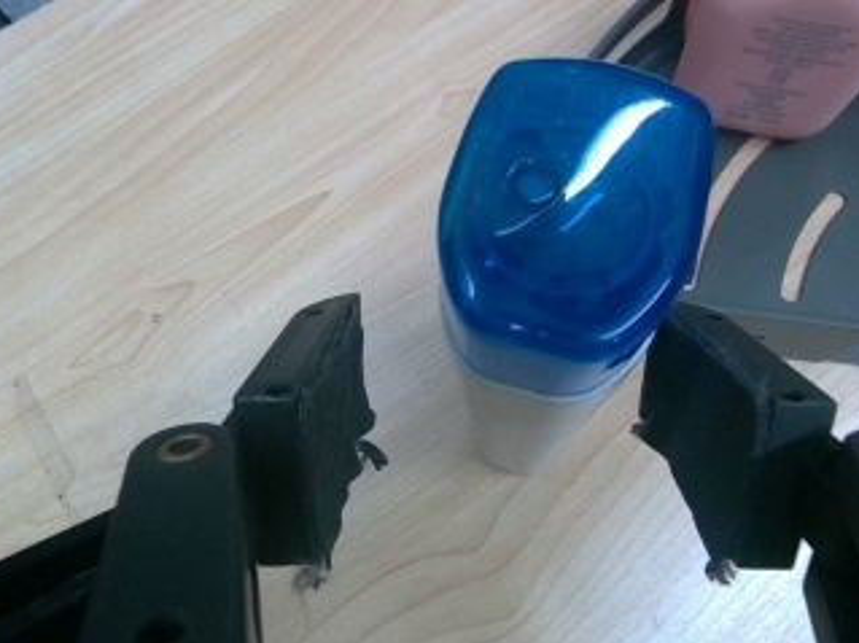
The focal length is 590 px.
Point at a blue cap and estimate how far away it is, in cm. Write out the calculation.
Pixel: (569, 227)
Edges: (523, 385), (615, 64)
Apparent size = √((615 − 523)² + (385 − 64)²) = 334 px
Real size ≈ 4.3 cm
Depth = focal length × real size ÷ apparent size = 590 × 4.3 ÷ 334 = 7.6 cm
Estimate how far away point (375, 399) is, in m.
0.233
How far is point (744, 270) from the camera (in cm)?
23.8
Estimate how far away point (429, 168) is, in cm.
26.4
